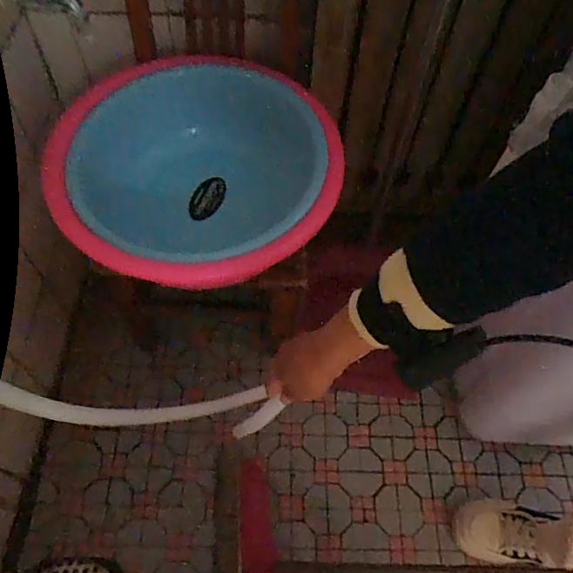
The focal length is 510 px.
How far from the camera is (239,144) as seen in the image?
0.75 m

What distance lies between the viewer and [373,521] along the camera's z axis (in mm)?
853

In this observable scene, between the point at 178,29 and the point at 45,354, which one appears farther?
the point at 45,354

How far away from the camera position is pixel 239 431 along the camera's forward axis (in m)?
0.63

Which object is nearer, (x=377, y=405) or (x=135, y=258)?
(x=135, y=258)

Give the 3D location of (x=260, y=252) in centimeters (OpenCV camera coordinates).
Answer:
(-3.0, -4.0, 60.3)

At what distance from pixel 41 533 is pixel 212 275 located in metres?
0.56

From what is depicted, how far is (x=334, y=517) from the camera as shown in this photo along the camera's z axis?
2.791ft

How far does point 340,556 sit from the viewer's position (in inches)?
32.34

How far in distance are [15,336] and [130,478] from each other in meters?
0.31

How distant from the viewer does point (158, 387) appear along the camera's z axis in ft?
3.10

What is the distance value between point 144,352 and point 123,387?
0.236 feet

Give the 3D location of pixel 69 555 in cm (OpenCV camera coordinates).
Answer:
(-34.8, 43.0, 81.6)

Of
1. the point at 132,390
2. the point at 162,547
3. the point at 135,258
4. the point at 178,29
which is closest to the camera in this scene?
the point at 135,258

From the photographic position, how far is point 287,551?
2.690 ft

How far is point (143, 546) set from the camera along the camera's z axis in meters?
0.83

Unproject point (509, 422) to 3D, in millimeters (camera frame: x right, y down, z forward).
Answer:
(335, 205, 765)

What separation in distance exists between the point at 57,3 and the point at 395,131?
46.4 centimetres

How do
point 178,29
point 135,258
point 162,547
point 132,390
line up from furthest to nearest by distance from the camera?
point 132,390 > point 162,547 > point 178,29 > point 135,258

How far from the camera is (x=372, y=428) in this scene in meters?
0.92

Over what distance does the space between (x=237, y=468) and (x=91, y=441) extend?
25.3 centimetres

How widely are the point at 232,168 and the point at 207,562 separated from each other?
0.62 meters
